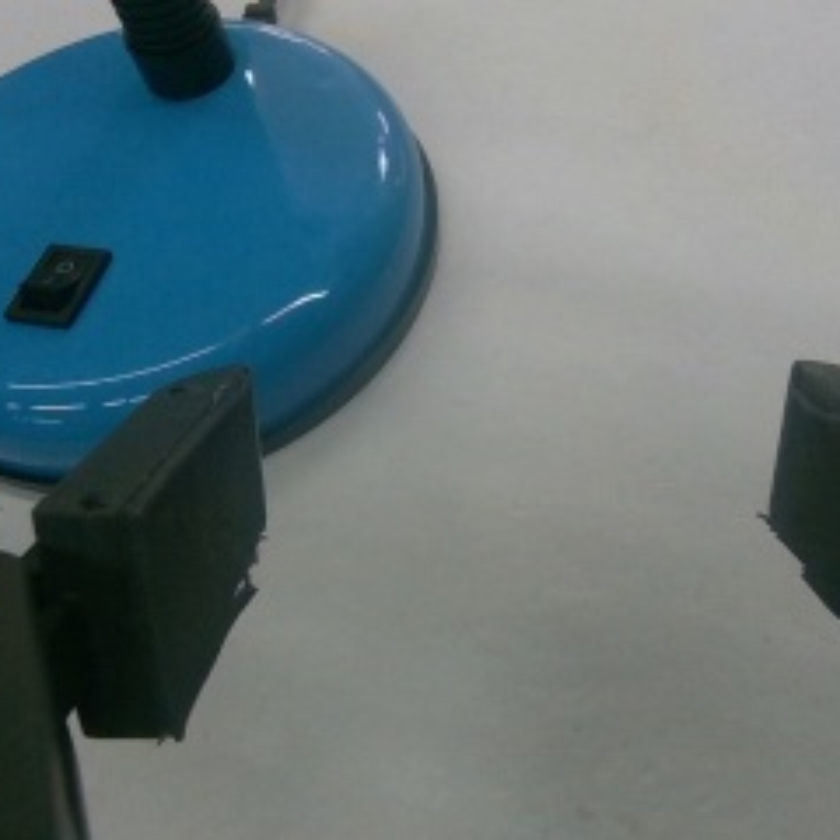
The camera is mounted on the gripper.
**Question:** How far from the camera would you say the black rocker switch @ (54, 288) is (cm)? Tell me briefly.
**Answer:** Measured from the camera, the black rocker switch @ (54, 288) is 15.7 cm away.

